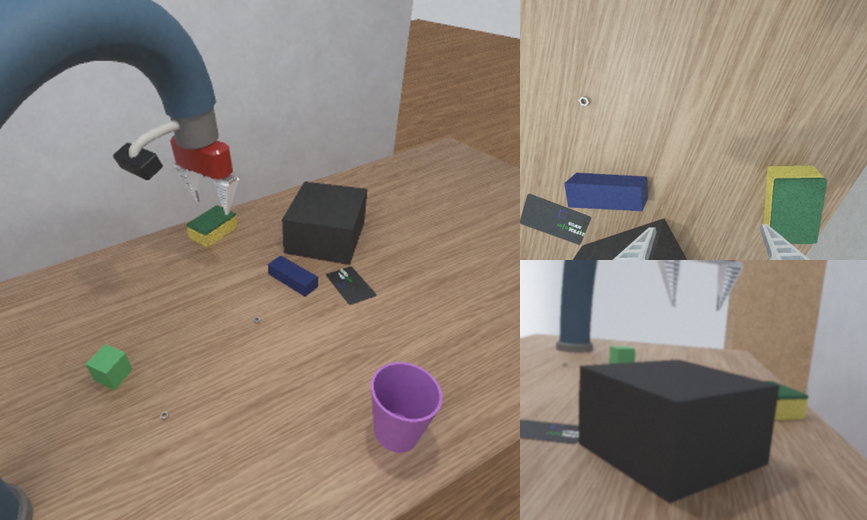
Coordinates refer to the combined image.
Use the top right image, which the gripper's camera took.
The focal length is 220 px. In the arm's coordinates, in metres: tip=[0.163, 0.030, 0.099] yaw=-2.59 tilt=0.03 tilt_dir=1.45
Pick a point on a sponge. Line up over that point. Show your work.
Sponge: pixel (795, 202)
Where the gripper would land: (709, 146)
Offset right in the picture ≈ 0.098 m
Offset up in the picture ≈ -0.056 m
Picture right, in the arm's axes = (cos(yaw), sin(yaw)) = (cos(-2.59), sin(-2.59)) = (-0.852, -0.524)
Picture up, in the arm's axes = (-sin(yaw), cos(yaw)) = (0.524, -0.852)
Move = offset right × picture right + offset up × picture up = 0.098 × (-0.852, -0.524) + (-0.056) × (0.524, -0.852) = (-0.113, -0.004) m
Target = tip + move = (0.163, 0.030) + (-0.113, -0.004) = (0.050, 0.026) m
Distance to move = √((-0.113)² + (-0.004)²) = 0.113 m
Lined up before the move (within 0.02 m)? 0.113 ≥ 0.02, so no
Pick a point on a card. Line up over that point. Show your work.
Card: pixel (554, 219)
Where the gripper would land: (709, 146)
Offset right in the picture ≈ -0.213 m
Offset up in the picture ≈ -0.104 m
Picture right, in the arm's axes = (cos(yaw), sin(yaw)) = (cos(-2.59), sin(-2.59)) = (-0.852, -0.524)
Picture up, in the arm's axes = (-sin(yaw), cos(yaw)) = (0.524, -0.852)
Move = offset right × picture right + offset up × picture up = -0.213 × (-0.852, -0.524) + (-0.104) × (0.524, -0.852) = (0.127, 0.200) m
Target = tip + move = (0.163, 0.030) + (0.127, 0.200) = (0.290, 0.230) m
Distance to move = √(0.127² + 0.200²) = 0.237 m
Lined up before the move (within 0.02 m)? 0.237 ≥ 0.02, so no
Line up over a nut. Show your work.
Nut: pixel (583, 102)
Where the gripper would land: (709, 146)
Offset right in the picture ≈ -0.143 m
Offset up in the picture ≈ 0.056 m
Picture right, in the arm's axes = (cos(yaw), sin(yaw)) = (cos(-2.59), sin(-2.59)) = (-0.852, -0.524)
Picture up, in the arm's axes = (-sin(yaw), cos(yaw)) = (0.524, -0.852)
Move = offset right × picture right + offset up × picture up = -0.143 × (-0.852, -0.524) + 0.056 × (0.524, -0.852) = (0.151, 0.027) m
Target = tip + move = (0.163, 0.030) + (0.151, 0.027) = (0.314, 0.057) m
Distance to move = √(0.151² + 0.027²) = 0.153 m
Lined up before the move (within 0.02 m)? 0.153 ≥ 0.02, so no
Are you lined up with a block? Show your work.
Block: pixel (607, 191)
Where the gripper would land: (709, 146)
Offset right in the picture ≈ -0.120 m
Offset up in the picture ≈ -0.045 m
Picture right, in the arm's axes = (cos(yaw), sin(yaw)) = (cos(-2.59), sin(-2.59)) = (-0.852, -0.524)
Picture up, in the arm's axes = (-sin(yaw), cos(yaw)) = (0.524, -0.852)
Move = offset right × picture right + offset up × picture up = -0.120 × (-0.852, -0.524) + (-0.045) × (0.524, -0.852) = (0.079, 0.101) m
Target = tip + move = (0.163, 0.030) + (0.079, 0.101) = (0.242, 0.131) m
Distance to move = √(0.079² + 0.101²) = 0.128 m
Lined up (within 0.02 m)? 0.128 ≥ 0.02, so no
